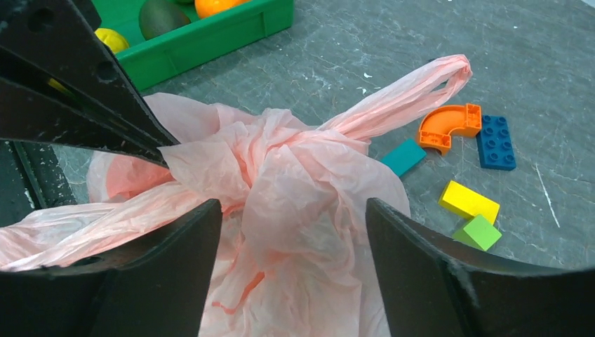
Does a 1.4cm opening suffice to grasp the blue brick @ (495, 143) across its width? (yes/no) No.
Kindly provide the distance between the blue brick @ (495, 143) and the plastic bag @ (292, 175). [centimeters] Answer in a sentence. As the crow flies, the blue brick @ (495, 143) to the plastic bag @ (292, 175) is 27.5cm.
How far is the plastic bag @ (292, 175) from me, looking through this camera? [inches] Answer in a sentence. The range from the camera to the plastic bag @ (292, 175) is 5.8in.
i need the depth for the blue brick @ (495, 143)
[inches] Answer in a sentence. In camera coordinates, the blue brick @ (495, 143) has a depth of 12.5in.
